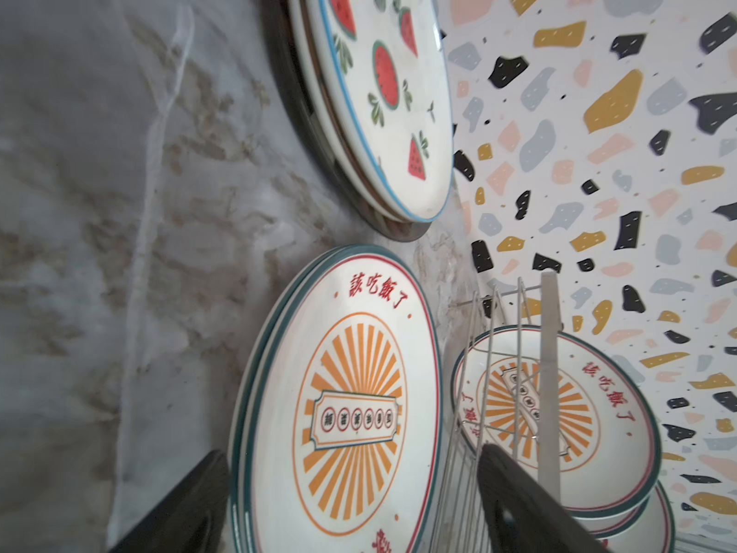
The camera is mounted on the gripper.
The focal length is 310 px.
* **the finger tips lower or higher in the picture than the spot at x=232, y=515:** higher
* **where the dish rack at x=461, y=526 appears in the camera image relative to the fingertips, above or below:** below
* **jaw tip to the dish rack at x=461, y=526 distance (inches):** 15
